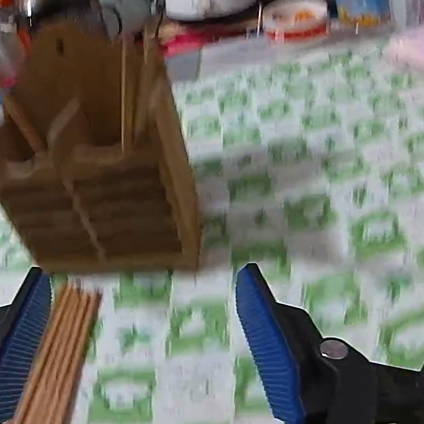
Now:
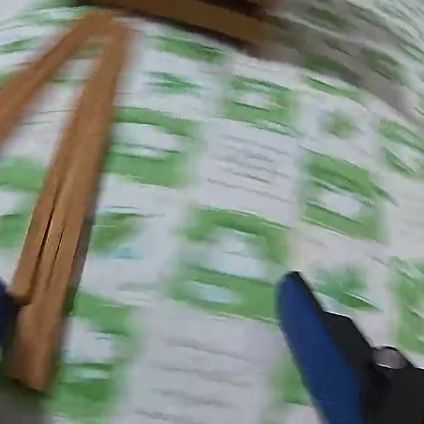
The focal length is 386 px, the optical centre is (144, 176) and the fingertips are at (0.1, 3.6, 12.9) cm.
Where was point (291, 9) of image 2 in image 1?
[222, 195]
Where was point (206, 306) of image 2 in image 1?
out of view
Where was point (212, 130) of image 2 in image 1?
[164, 368]
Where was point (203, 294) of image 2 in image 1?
out of view
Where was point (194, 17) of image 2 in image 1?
[135, 265]
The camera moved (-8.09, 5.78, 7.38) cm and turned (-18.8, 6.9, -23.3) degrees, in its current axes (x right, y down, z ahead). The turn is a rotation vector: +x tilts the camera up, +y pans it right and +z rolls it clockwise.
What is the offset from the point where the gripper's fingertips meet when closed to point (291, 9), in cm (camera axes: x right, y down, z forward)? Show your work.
In image 1: (222, 195)
Lens distortion: too large to triangulate
Depth by eye ~ 27.6 cm
Right of the camera ~ 12.0 cm
Down from the camera ~ -13.5 cm
Offset = (right, down, depth) - fingertips = (12.0, -13.5, 27.6) - (0.1, 3.6, 12.9) = (11.9, -17.1, 14.7) cm
Would closing now pinch that exact spot? no
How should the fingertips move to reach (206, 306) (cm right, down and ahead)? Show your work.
In image 1: out of view, so can't triangulate
Depth by eye ~ 12.4 cm
Right of the camera ~ 2.1 cm
Down from the camera ~ 4.4 cm
Offset = (right, down, depth) - fingertips = (2.1, 4.4, 12.4) - (0.1, 3.6, 12.9) = (2.0, 0.8, -0.5) cm
Would closing now pinch that exact spot? yes
